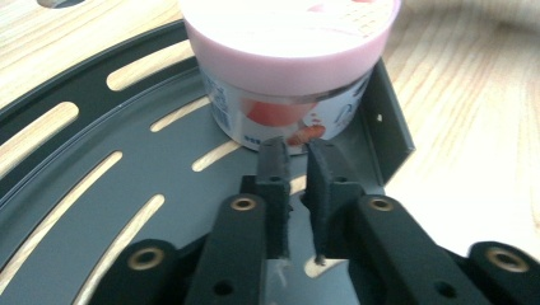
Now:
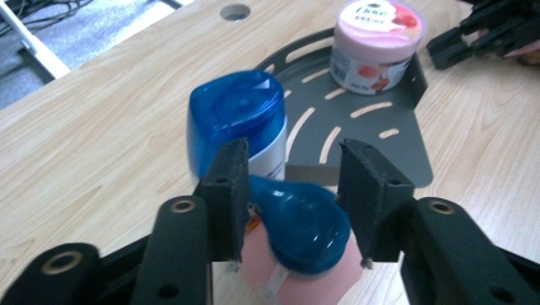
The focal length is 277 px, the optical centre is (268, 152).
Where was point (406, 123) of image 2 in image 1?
hidden
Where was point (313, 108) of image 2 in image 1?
[164, 194]
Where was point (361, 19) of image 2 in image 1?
out of view
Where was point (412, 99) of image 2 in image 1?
[377, 161]
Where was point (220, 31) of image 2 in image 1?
[22, 28]
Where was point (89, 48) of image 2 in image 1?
out of view
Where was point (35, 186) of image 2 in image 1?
out of view
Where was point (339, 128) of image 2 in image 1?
hidden
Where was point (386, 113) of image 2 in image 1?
hidden
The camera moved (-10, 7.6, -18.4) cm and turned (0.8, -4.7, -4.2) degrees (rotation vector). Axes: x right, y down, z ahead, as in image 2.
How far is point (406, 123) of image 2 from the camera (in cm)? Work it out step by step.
In image 1: hidden, so can't triangulate
Estimated depth ≈ 31.5 cm
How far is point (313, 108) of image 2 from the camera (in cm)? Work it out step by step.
In image 1: (164, 194)
Lens distortion: small
Without the rotation = (164, 194) rotated by (-0.8, 4.7, 4.2) degrees = (186, 190)
Disparity in x = 186 - 313 = -127 px
Pixels from centre = 186 - 268 = -82 px
Depth = (focal length * move right - pixels from centre * move ahead) / disparity = (277 * (-10) - (-82) * (-18.4)) / (-127) = (-2770 - 1508.8) / (-127) = -4278.8 / (-127) = 33.7 cm
